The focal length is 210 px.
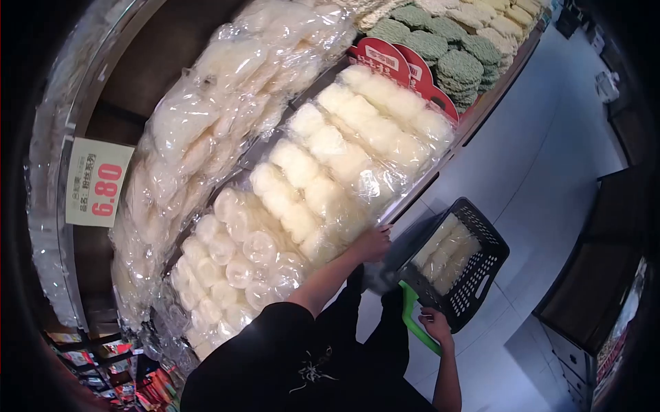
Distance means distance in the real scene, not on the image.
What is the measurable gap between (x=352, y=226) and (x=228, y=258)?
365 millimetres

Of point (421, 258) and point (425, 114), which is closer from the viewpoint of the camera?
point (425, 114)

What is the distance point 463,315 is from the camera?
702 mm

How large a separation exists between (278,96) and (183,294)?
2.384ft

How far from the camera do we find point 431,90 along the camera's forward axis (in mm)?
442

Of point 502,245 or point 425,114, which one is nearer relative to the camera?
point 425,114

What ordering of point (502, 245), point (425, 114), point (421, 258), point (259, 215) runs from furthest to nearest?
point (421, 258) → point (502, 245) → point (259, 215) → point (425, 114)

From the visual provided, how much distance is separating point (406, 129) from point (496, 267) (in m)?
0.76

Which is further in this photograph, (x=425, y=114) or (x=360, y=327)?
(x=360, y=327)

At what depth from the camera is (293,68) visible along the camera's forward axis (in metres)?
0.44

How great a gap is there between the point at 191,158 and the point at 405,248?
1.26 meters

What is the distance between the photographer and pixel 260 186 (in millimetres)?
624

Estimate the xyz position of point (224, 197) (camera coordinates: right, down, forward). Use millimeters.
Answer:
(-341, -49, 570)

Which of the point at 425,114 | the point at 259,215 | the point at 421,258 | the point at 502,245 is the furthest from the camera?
the point at 421,258

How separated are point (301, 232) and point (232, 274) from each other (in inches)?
9.40

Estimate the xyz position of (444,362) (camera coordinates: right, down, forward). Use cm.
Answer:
(27.9, 39.2, 39.9)

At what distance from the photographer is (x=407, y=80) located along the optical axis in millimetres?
470

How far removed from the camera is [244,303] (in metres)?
0.52

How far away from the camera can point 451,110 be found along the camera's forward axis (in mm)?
441

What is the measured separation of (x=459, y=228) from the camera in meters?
1.03

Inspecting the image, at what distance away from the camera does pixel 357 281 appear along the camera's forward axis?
4.468 ft

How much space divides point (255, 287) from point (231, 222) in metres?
0.19

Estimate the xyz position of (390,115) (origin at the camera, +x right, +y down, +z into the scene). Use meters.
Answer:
(0.137, -0.257, 0.503)
